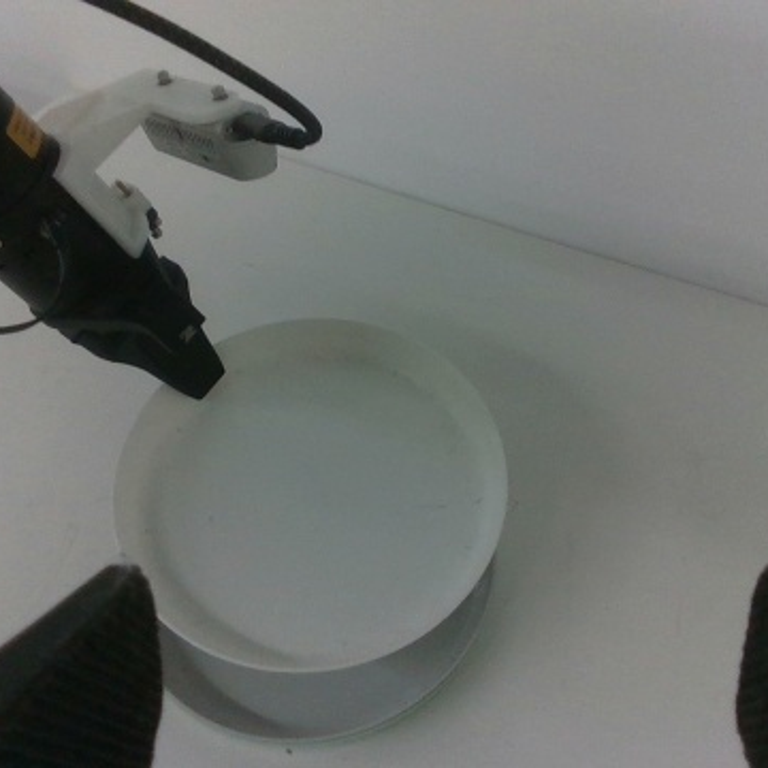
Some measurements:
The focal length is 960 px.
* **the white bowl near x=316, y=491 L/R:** left
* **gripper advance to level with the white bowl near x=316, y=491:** 36cm
